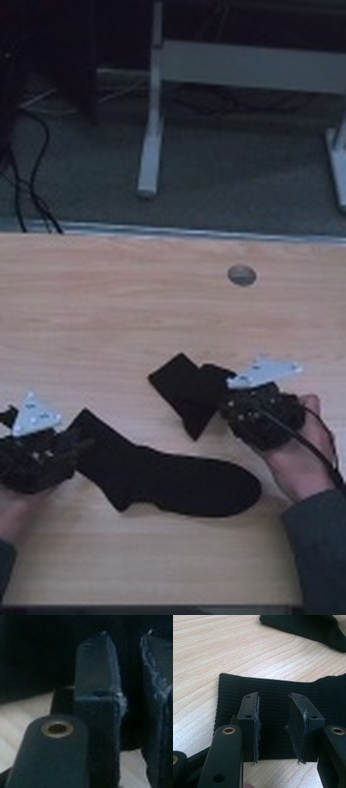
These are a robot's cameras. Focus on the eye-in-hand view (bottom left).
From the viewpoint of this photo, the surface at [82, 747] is 0.07 metres away.
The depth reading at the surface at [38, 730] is 0.07 metres.
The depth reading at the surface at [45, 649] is 0.12 metres.
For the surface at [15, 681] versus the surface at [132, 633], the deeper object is the surface at [15, 681].
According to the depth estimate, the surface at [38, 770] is 0.06 metres from the camera.
